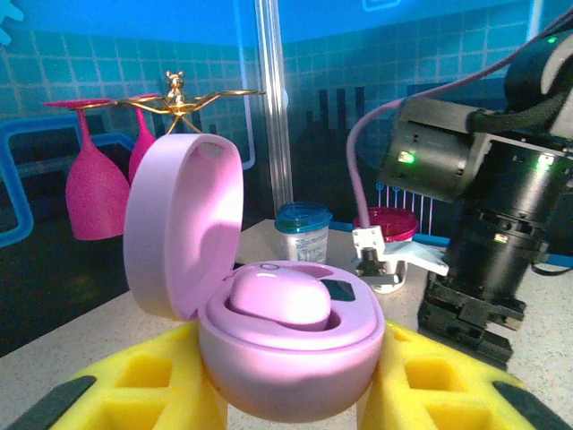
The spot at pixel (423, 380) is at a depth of 2.6 inches.
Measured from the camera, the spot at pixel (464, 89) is 24.0 inches away.
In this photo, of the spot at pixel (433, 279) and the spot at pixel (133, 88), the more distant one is the spot at pixel (133, 88).
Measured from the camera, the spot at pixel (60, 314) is 20.0 inches away.
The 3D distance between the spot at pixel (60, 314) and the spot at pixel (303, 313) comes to 22.5 inches.
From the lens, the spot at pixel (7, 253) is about 17.7 inches away.
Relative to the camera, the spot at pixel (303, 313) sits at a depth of 2.5 inches.
